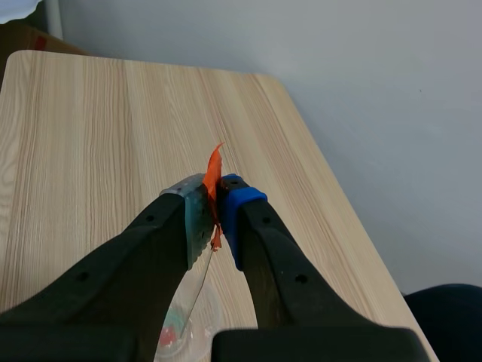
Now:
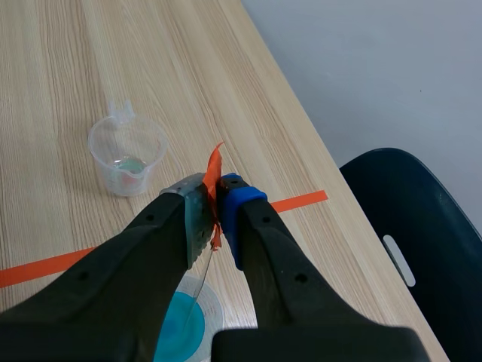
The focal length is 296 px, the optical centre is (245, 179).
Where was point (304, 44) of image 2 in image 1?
[350, 135]
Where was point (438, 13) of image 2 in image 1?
out of view
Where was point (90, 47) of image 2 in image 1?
[134, 155]
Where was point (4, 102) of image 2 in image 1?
[34, 229]
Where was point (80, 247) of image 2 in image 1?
out of view
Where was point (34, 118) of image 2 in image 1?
[64, 249]
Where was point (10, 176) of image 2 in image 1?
hidden
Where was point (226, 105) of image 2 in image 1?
hidden
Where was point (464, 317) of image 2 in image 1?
out of view
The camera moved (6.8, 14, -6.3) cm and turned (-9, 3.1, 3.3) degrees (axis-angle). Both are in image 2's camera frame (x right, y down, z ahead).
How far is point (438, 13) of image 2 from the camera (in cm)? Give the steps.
Match in image 1: out of view, so can't triangulate
Estimated depth ≈ 75.7 cm
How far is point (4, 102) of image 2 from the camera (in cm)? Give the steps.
Match in image 1: (34, 229)
Lens distortion: too large to triangulate
Estimated depth ≈ 43.8 cm
